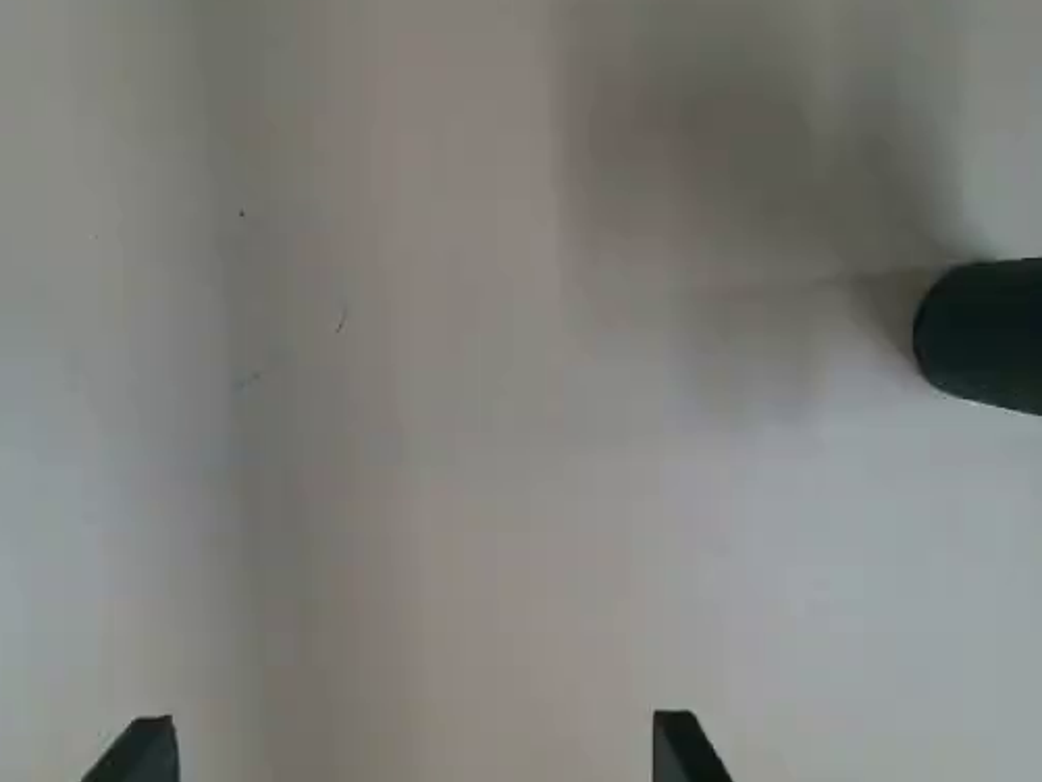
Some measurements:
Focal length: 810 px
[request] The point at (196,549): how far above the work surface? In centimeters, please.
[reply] 0.0 centimetres
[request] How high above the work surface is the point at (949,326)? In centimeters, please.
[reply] 4.4 centimetres
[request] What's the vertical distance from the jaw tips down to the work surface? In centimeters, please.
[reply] 41.5 centimetres
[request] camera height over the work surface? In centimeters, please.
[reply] 55.9 centimetres
